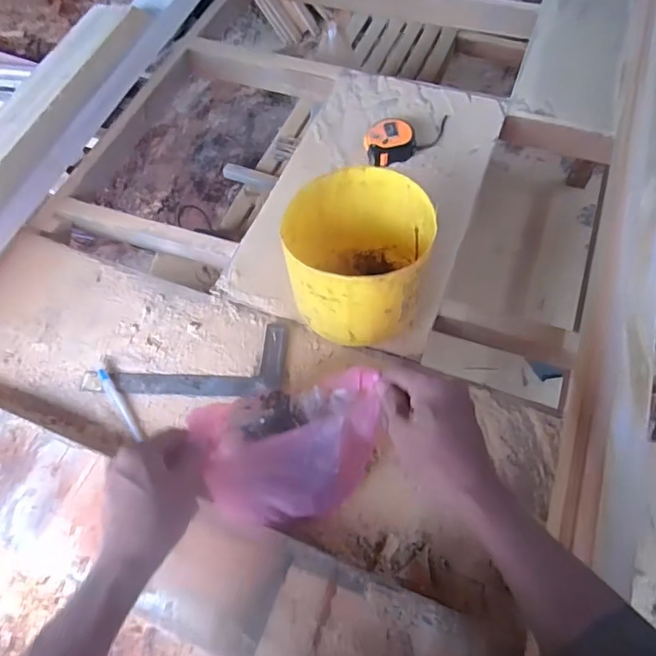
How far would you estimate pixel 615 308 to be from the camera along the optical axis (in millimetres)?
561

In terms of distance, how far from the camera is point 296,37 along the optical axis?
2309 mm

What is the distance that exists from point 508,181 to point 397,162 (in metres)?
1.26

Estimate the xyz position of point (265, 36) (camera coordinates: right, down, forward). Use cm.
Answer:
(-29.2, -135.3, 236.4)

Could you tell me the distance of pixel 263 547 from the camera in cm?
50.3

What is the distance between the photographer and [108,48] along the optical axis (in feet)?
2.72

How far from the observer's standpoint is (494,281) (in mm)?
1760

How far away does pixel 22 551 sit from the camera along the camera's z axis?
51.5 centimetres

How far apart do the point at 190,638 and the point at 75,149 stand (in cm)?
70.1

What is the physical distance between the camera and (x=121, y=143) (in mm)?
906

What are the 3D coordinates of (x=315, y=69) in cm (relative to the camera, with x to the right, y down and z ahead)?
(-2.4, -48.4, 95.6)

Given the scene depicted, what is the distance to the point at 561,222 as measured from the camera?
1.71 m

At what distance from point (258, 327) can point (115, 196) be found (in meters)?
1.53

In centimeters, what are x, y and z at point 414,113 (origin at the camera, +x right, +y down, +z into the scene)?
(14.7, -36.5, 86.7)

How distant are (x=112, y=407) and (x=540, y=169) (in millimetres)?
1756

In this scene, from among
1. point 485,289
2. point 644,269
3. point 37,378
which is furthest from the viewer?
point 485,289

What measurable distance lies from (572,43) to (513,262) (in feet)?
2.80

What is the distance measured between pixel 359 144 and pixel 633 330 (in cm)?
52.0

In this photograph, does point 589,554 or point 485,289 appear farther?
point 485,289

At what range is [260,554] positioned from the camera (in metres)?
0.50

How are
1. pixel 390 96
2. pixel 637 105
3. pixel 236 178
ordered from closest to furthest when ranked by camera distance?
pixel 637 105
pixel 390 96
pixel 236 178

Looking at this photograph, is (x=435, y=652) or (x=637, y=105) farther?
(x=637, y=105)

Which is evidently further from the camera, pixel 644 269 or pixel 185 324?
pixel 185 324
